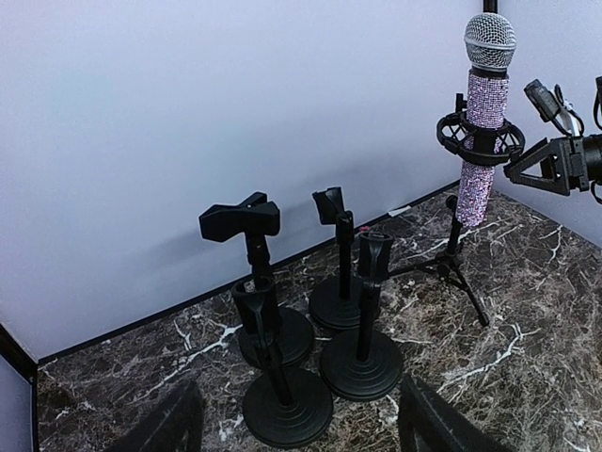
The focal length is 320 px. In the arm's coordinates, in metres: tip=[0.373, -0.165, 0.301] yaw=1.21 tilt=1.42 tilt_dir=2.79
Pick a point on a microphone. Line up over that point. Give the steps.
Microphone: at (483, 132)
Going straight down, the gripper lands: below the picture
Error right in the picture ~ 0.183 m
Error up in the picture ~ 0.227 m
Picture right, in the arm's axes = (cos(yaw), sin(yaw)) = (cos(1.21), sin(1.21)) = (0.353, 0.936)
Picture up, in the arm's axes = (-sin(yaw), cos(yaw)) = (-0.936, 0.353)
Move = error right * picture right + error up * picture up = 0.183 * (0.353, 0.936) + 0.227 * (-0.936, 0.353) = (-0.148, 0.251) m
Goal = tip + move = (0.373, -0.165) + (-0.148, 0.251) = (0.225, 0.086) m
Length of the move = sqrt((-0.148)**2 + 0.251**2) = 0.291 m
Lined up to begin with (within 0.02 m)? 0.291 >= 0.02, so no
